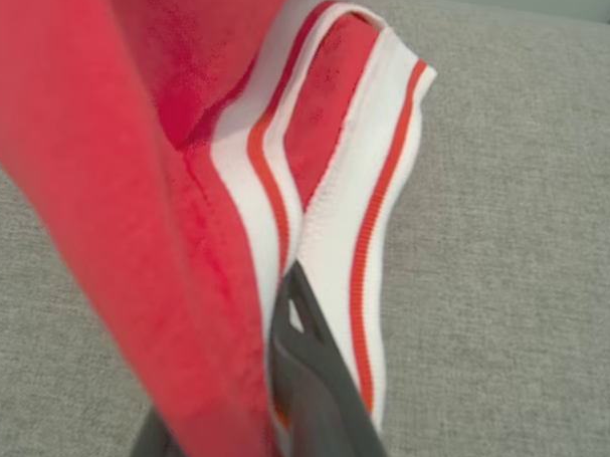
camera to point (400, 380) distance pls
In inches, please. The z-distance from the camera to point (400, 380) is 5.2in.
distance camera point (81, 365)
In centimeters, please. Point (81, 365) has a depth from the camera of 12.5cm.
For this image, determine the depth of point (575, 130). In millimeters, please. In camera coordinates, point (575, 130) has a depth of 189mm.
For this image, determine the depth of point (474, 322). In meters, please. Point (474, 322) appears at a camera distance of 0.144m.
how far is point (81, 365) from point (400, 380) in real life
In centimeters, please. Measured in 3D, the distance from point (400, 380) to point (81, 365) is 8.5cm.
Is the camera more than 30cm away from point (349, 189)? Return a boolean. false
